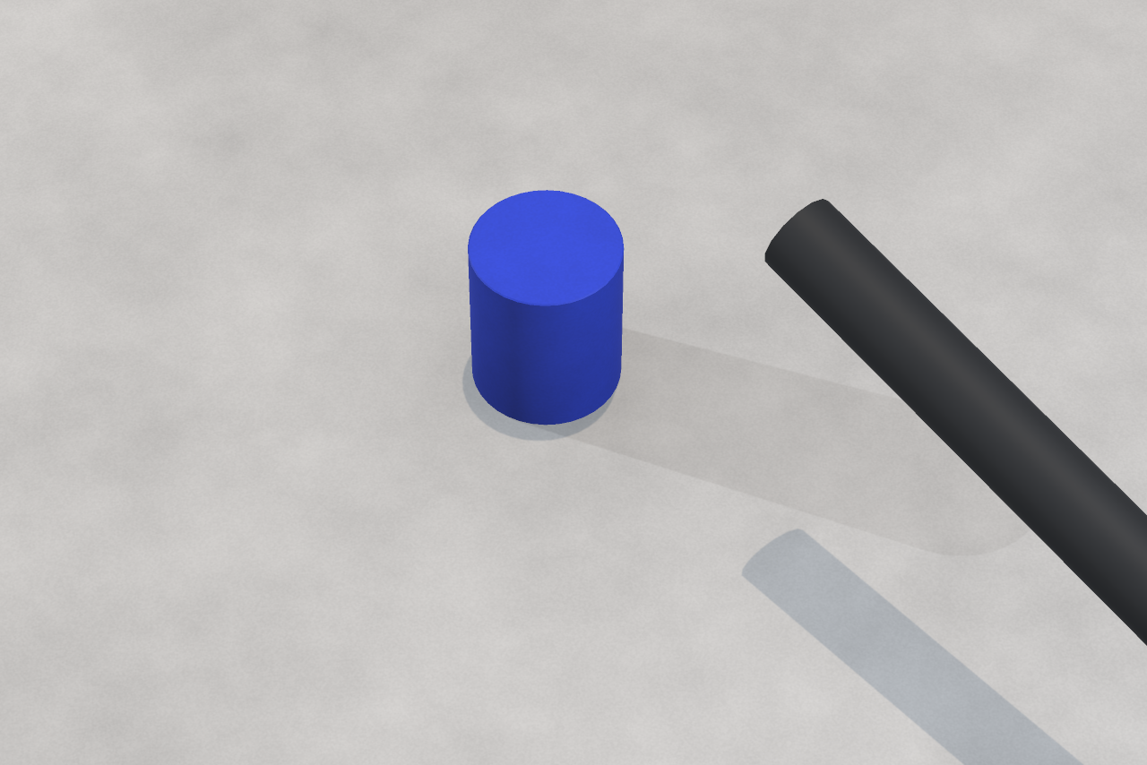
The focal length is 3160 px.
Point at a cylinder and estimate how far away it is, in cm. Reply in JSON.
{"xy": [546, 306], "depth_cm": 85.8}
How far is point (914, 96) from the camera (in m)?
0.982
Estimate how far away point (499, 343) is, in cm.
87.6
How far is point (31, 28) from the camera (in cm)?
100.0
